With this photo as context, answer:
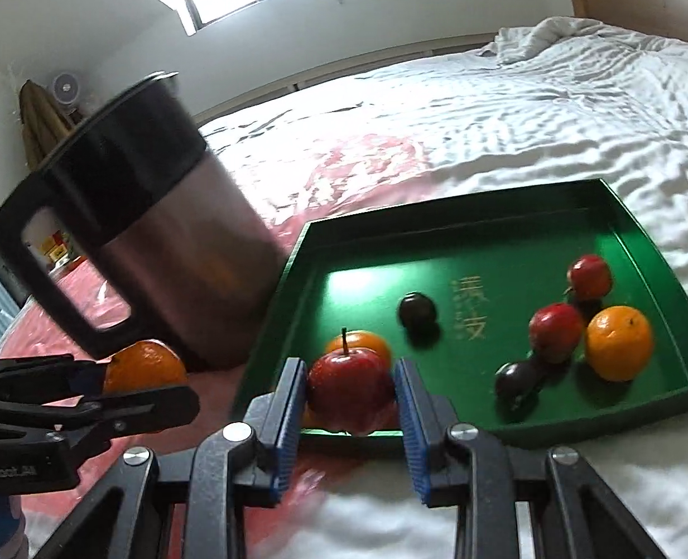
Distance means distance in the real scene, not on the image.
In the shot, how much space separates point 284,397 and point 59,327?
22.4cm

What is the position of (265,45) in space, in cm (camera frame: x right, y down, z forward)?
(-46.7, -138.0, 165.0)

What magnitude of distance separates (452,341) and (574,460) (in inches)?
6.34

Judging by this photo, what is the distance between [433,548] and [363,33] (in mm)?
2098

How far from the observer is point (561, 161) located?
0.331 m

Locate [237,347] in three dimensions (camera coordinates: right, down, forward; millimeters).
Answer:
(-89, 57, 275)

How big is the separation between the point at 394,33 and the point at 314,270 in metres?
1.862

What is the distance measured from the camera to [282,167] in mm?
554

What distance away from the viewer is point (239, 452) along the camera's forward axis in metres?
0.073

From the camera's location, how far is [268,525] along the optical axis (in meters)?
0.136

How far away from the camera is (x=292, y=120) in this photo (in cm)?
89.4

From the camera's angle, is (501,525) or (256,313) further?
(256,313)

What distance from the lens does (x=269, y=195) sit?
48.1 centimetres

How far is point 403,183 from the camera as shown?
1.252 feet

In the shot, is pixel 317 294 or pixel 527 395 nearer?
pixel 527 395

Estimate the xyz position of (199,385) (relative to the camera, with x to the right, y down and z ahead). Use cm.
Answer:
(-12.2, 8.9, 26.2)

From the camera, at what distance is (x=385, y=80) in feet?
3.418

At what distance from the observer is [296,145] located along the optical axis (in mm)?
645

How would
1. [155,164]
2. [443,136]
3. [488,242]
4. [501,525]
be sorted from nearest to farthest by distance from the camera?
[501,525] → [155,164] → [488,242] → [443,136]

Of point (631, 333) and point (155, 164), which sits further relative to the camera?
point (155, 164)

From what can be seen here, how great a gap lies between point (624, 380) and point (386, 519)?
0.493 feet

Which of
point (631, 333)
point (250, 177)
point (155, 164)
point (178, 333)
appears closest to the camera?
point (631, 333)

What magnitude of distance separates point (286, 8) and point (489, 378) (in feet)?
6.917
